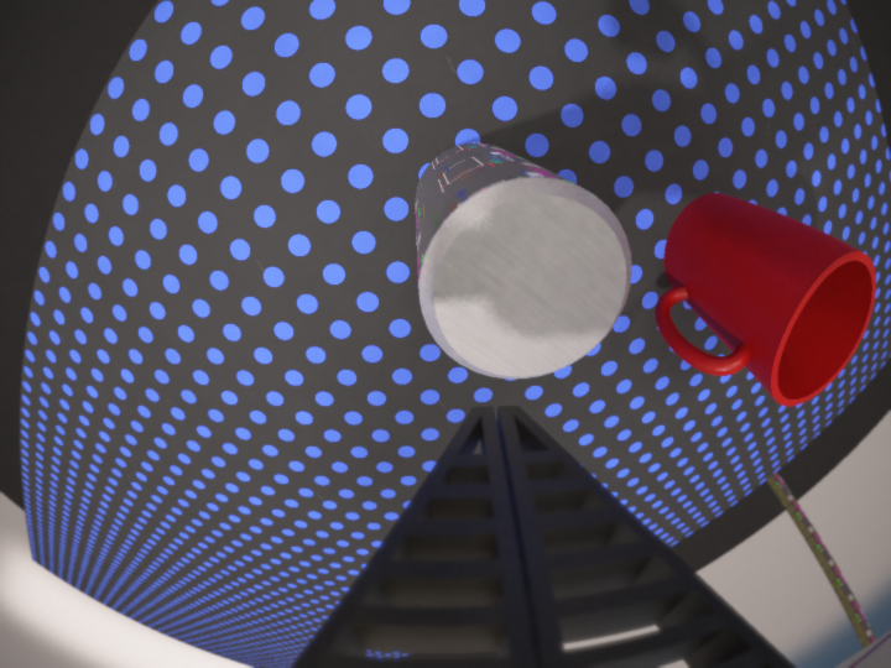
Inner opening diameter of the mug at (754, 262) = 83 millimeters
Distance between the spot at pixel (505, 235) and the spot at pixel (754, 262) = 149 millimeters
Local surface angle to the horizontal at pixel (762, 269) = 88 degrees
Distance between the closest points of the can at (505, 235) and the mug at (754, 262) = 85 millimeters
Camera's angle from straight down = 32 degrees
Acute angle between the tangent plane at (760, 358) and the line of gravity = 1 degree
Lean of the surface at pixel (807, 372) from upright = 1 degree
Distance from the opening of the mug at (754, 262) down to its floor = 113 millimeters
